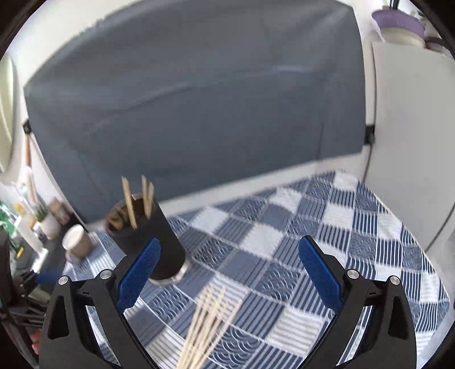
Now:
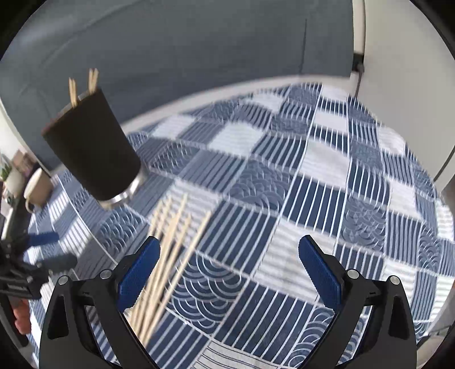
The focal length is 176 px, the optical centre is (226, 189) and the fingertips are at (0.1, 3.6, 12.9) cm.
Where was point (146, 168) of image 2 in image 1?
[189, 258]
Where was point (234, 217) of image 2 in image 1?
[257, 303]
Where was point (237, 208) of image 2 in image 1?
[259, 297]
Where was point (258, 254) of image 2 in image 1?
[270, 327]
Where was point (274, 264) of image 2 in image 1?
[280, 333]
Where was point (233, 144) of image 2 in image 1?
[259, 245]
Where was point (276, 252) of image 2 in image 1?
[283, 327]
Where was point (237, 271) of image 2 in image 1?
[256, 337]
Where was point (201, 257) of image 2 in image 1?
[234, 328]
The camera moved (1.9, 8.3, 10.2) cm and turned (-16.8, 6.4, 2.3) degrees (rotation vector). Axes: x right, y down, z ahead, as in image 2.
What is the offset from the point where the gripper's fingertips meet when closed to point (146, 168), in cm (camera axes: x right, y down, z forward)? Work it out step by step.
Same point in image 1: (189, 258)
Lens distortion: too large to triangulate
Estimated depth ≈ 27.5 cm
Right of the camera ≈ -13.8 cm
Down from the camera ≈ -3.5 cm
Offset = (right, down, depth) - fingertips = (-13.8, -3.5, 27.5) - (0.1, 3.6, 12.9) = (-13.9, -7.1, 14.6) cm
If I closed now, would that point be between the fingertips? no
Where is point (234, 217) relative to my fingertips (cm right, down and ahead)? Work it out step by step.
Same point in image 1: (257, 303)
Lens distortion: too large to triangulate
Estimated depth ≈ 20.2 cm
Right of the camera = (x - centre x) × depth / focal length = (234 - 226) × 20.2 / 176 = 0.9 cm
Down from the camera = (y - centre y) × depth / focal length = (217 - 189) × 20.2 / 176 = 3.2 cm
Offset = (right, down, depth) - fingertips = (0.9, 3.2, 20.2) - (0.1, 3.6, 12.9) = (0.8, -0.4, 7.3) cm
If I closed now, would that point be between the fingertips? no
